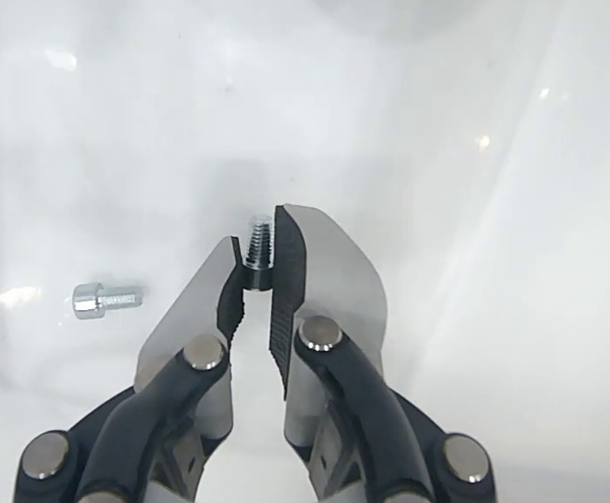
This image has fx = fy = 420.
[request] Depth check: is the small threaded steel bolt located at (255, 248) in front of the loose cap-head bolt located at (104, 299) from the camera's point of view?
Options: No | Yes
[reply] Yes
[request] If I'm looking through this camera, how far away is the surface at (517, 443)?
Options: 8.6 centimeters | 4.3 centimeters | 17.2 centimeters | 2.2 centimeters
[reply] 17.2 centimeters
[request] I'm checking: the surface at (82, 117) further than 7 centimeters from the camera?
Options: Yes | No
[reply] Yes
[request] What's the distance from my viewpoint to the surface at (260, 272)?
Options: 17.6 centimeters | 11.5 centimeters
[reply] 11.5 centimeters
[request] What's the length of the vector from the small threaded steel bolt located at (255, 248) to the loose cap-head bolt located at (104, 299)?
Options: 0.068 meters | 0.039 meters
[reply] 0.068 meters
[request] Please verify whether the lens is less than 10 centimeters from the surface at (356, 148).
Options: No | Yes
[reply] No
